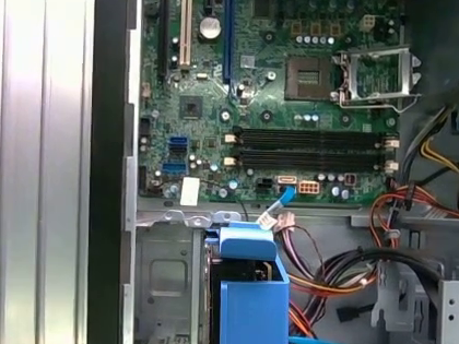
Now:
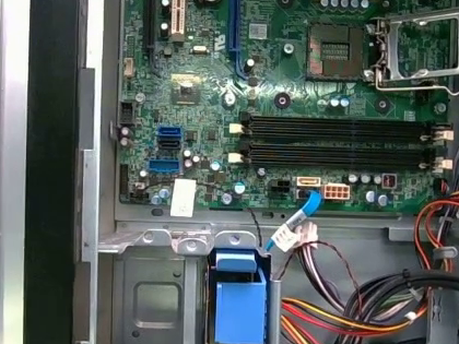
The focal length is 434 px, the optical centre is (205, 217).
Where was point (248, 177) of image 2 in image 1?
[240, 176]
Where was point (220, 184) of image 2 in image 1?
[217, 181]
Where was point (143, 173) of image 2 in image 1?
[158, 172]
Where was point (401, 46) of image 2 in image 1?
[360, 73]
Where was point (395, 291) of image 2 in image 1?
[352, 263]
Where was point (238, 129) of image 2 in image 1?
[232, 139]
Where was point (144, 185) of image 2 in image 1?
[159, 182]
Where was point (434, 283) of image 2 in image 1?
[380, 256]
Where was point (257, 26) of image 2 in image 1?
[247, 58]
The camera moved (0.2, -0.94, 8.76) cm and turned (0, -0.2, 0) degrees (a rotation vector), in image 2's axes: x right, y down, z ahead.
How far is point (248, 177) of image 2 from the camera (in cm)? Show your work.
Match in image 1: (240, 176)
Lens distortion: small
With the camera's turn undone = (240, 176) rotated by (0, 0.2, 0) degrees = (242, 176)
Parallax in x = 242 − 248 = -6 px, too small to triangulate
Depth by eye ≈ 31.8 cm
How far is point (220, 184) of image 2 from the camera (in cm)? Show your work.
Match in image 1: (217, 181)
Lens distortion: small
With the camera's turn undone = (217, 181) rotated by (0, 0.2, 0) degrees = (219, 181)
Parallax in y = 181 − 184 = -3 px, too small to triangulate
Depth by eye ≈ 31.9 cm
